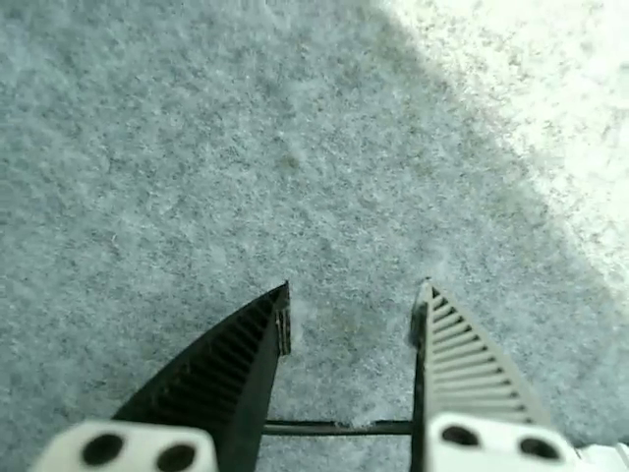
Compute the depth of point (424, 106) in camera coordinates.
(A) 557 millimetres
(B) 274 millimetres
(C) 134 millimetres
Answer: C
Estimate how far from the lens point (123, 27) is.
(A) 125 millimetres
(B) 69 millimetres
Answer: A
Estimate the distance from the camera to point (355, 45).
(A) 185 millimetres
(B) 387 millimetres
(C) 268 millimetres
(D) 128 millimetres
Answer: D
I'd like to know how much farther point (363, 45) is than point (431, 377) from where the camera is.
(A) 85 millimetres
(B) 38 millimetres
(C) 57 millimetres
Answer: B
Is point (545, 247) in excess of 210 millimetres from the lens?
(A) Yes
(B) No
Answer: B
If you measured straight from point (355, 45) to point (431, 377) with a ruler, what would you get?
(A) 11 millimetres
(B) 22 millimetres
(C) 92 millimetres
(D) 45 millimetres
Answer: C
